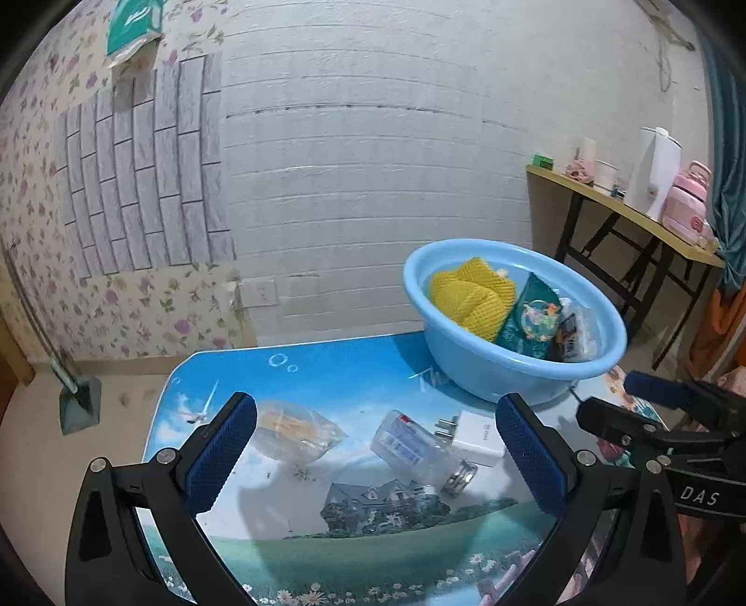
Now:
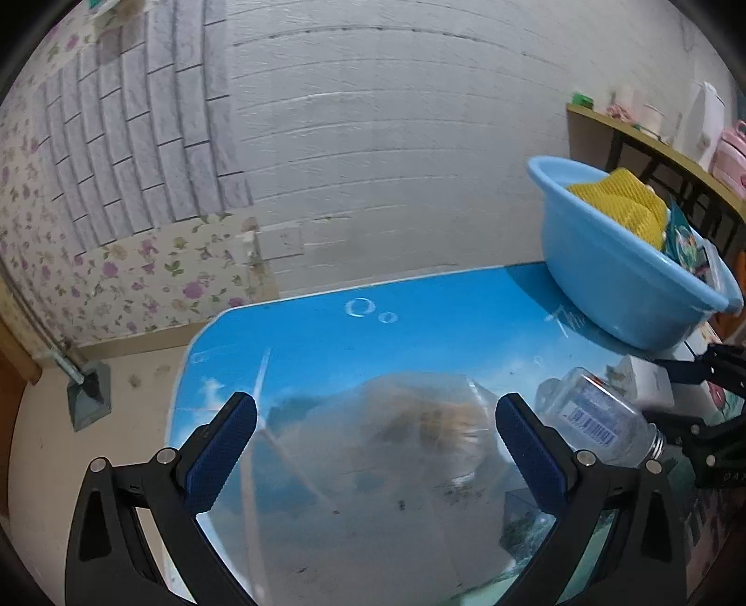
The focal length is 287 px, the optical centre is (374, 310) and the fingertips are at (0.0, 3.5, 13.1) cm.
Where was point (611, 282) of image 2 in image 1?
[447, 352]
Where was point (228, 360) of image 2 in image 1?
[195, 390]
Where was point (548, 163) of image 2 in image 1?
[433, 251]
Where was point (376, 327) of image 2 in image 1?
[283, 374]
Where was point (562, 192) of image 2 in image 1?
[409, 287]
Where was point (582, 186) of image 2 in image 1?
[441, 275]
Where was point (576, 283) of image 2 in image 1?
[433, 351]
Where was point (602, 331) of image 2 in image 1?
[460, 388]
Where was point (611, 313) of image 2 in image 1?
[462, 377]
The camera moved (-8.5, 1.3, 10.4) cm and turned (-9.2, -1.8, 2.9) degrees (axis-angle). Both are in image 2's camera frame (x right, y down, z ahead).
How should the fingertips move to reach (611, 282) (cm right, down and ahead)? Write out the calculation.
In image 1: (447, 352)
Lens distortion: too large to triangulate
Depth by eye ≈ 14.4 cm
Right of the camera ≈ 16.0 cm
Down from the camera ≈ -1.9 cm
Offset = (right, down, depth) - fingertips = (16.0, -1.9, 14.4) - (0.0, 3.5, 13.1) = (16.0, -5.4, 1.3) cm
If I closed now, would that point be between the fingertips? no
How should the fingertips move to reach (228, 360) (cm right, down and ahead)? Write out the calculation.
In image 1: (195, 390)
Lens distortion: too large to triangulate
Depth by eye ≈ 17.6 cm
Right of the camera ≈ -10.0 cm
Down from the camera ≈ 3.4 cm
Offset = (right, down, depth) - fingertips = (-10.0, 3.4, 17.6) - (0.0, 3.5, 13.1) = (-10.0, -0.1, 4.5) cm
If I closed now, would that point be between the fingertips? no
